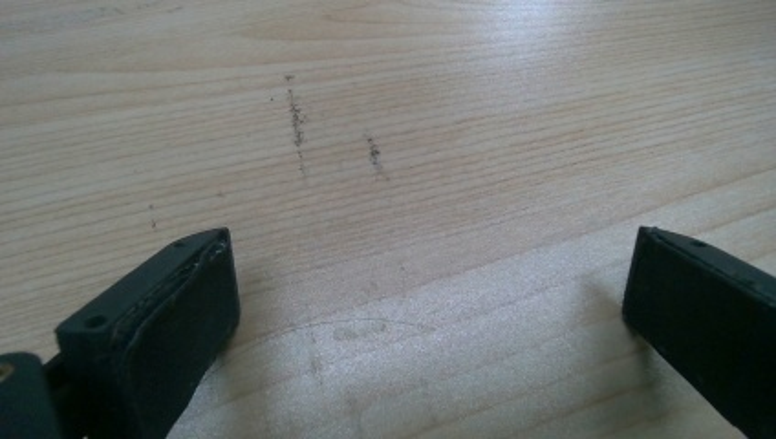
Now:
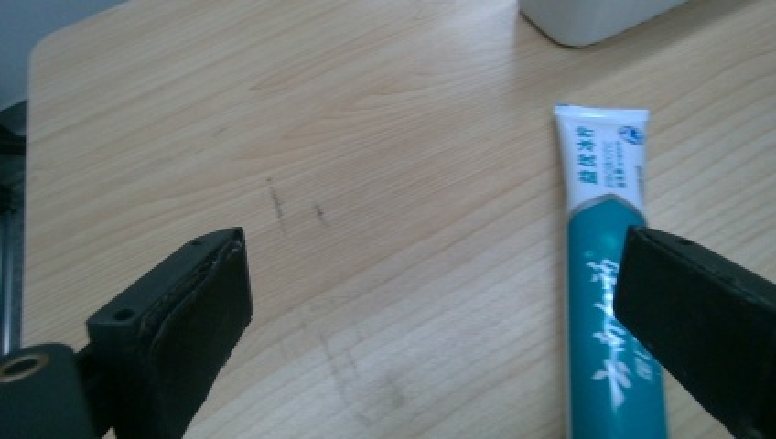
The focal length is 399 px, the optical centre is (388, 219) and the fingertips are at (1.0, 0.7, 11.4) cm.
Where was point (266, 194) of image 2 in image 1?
[279, 101]
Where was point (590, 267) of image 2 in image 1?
out of view
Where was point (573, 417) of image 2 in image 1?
out of view
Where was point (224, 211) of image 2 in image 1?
[198, 113]
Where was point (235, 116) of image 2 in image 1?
out of view
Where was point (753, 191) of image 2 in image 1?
out of view
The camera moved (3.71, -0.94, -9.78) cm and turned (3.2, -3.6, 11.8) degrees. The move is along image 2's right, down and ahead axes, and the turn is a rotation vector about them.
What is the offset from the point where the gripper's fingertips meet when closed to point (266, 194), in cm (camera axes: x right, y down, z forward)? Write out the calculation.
Match in image 1: (279, 101)
Lens distortion: small
Without the rotation = (279, 101) rotated by (-3.2, 3.6, -11.8) degrees = (288, 148)
Parallax in y = 148 − 194 = -46 px
Pixels from centre = 148 − 219 = -71 px
Depth = (focal length × move down − pixels from centre × move ahead) / parallax = (399 × (-0.94) − (-71) × (-9.78)) / (-46) = (-375.06 − 694.38) / (-46) = -1069.44 / (-46) = 23.2 cm
Right of the camera = (x − centre x) × depth / focal length = (266 − 388) × 23.2 / 399 = -7.1 cm
Down from the camera = (y − centre y) × depth / focal length = (194 − 219) × 23.2 / 399 = -1.5 cm
From the fingertips = (right, down, depth) − fingertips = (-7.1, -1.5, 23.2) − (1.0, 0.7, 11.4) = (-8.1, -2.2, 11.8) cm
If I closed now, would that point be between the fingertips? no
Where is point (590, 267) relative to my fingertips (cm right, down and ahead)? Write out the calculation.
Match in image 1: out of view, so can't triangulate
Estimated depth ≈ 15.7 cm
Right of the camera = (x − centre x) × depth / focal length = (590 − 388) × 15.7 / 399 = 7.9 cm
Down from the camera = (y − centre y) × depth / focal length = (267 − 219) × 15.7 / 399 = 1.9 cm
From the fingertips = (right, down, depth) − fingertips = (7.9, 1.9, 15.7) − (1.0, 0.7, 11.4) = (6.9, 1.2, 4.3) cm
If I closed now, would that point be between the fingertips? no
